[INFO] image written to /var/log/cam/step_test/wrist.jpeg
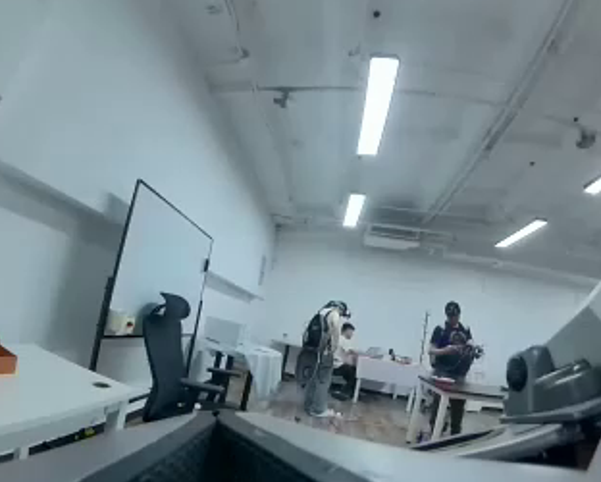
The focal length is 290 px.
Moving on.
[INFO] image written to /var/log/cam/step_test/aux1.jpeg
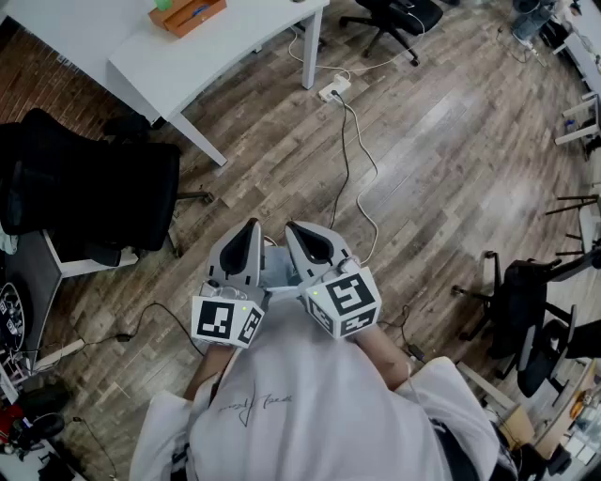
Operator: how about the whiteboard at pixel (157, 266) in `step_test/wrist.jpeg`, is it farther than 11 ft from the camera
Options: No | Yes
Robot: No
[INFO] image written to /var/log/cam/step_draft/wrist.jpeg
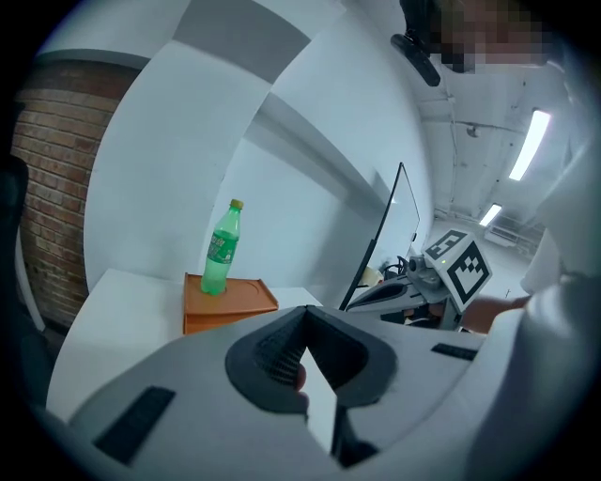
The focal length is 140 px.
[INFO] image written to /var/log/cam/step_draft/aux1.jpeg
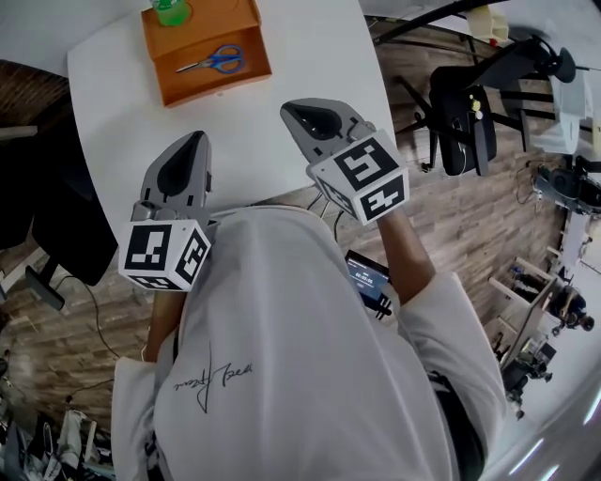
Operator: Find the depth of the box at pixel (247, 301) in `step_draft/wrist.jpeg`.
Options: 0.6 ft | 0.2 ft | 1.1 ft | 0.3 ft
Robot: 1.1 ft
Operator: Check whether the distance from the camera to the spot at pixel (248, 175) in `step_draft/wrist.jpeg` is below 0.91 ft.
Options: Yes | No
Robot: No
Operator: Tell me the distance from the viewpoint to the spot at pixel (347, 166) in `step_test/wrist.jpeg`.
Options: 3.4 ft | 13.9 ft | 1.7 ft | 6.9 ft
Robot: 13.9 ft
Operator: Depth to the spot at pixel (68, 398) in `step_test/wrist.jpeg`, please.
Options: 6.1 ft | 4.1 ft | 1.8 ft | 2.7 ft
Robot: 1.8 ft
